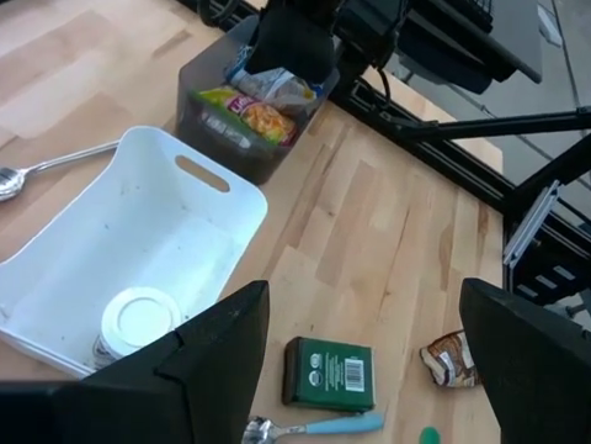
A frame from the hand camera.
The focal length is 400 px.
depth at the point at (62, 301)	0.336 m
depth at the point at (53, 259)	0.342 m
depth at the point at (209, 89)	0.416 m
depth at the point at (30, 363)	0.311 m
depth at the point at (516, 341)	0.076 m
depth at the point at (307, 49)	0.317 m
